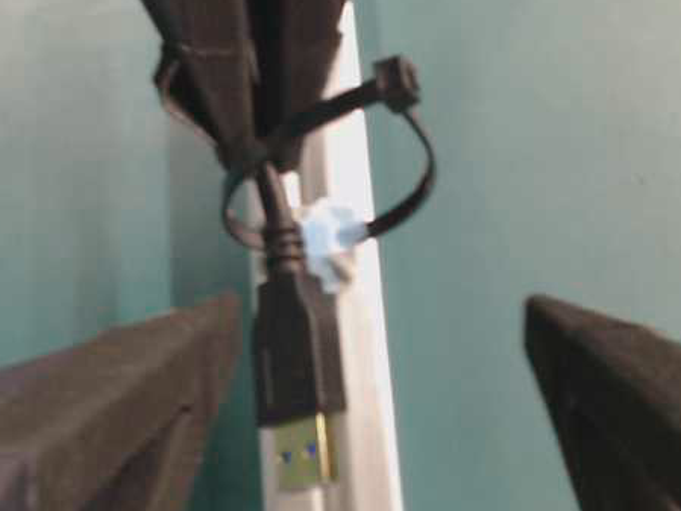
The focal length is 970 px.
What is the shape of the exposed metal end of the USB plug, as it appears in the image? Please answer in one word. Rectangular
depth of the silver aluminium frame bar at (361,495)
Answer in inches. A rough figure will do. 8
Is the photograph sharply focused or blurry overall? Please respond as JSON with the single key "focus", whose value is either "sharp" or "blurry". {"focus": "blurry"}
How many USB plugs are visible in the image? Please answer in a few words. One USB plug
